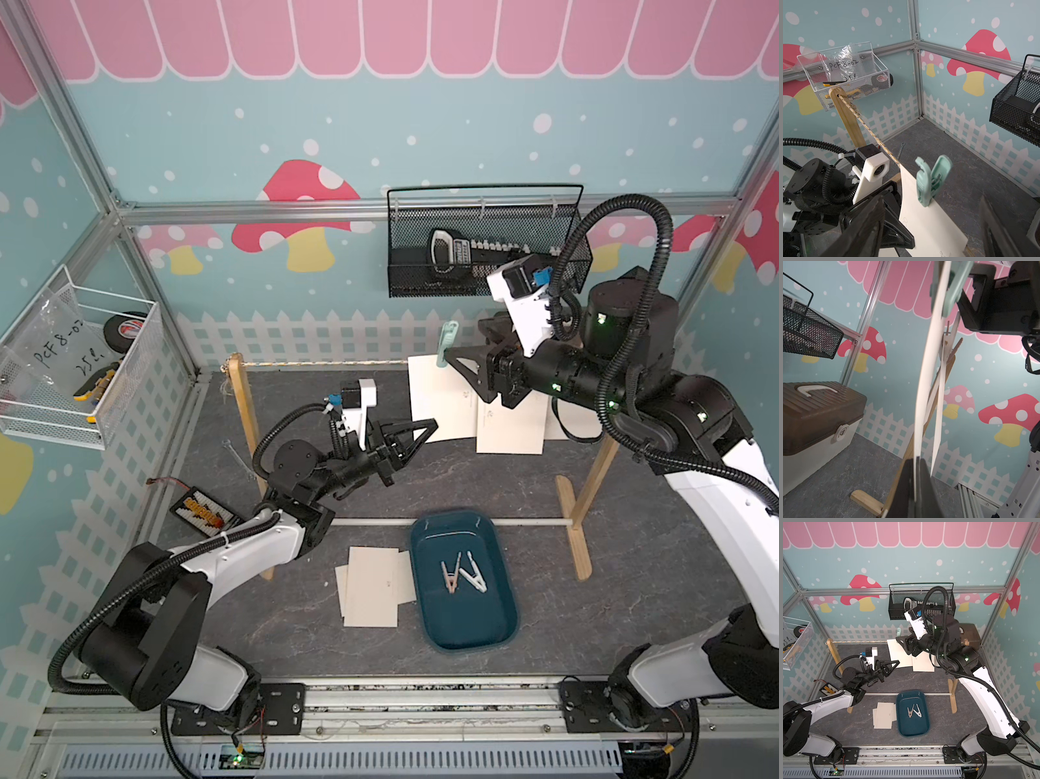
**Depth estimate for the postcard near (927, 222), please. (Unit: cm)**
Looks like 16.6 cm.

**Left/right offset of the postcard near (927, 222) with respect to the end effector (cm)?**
Just about 0.4 cm left.

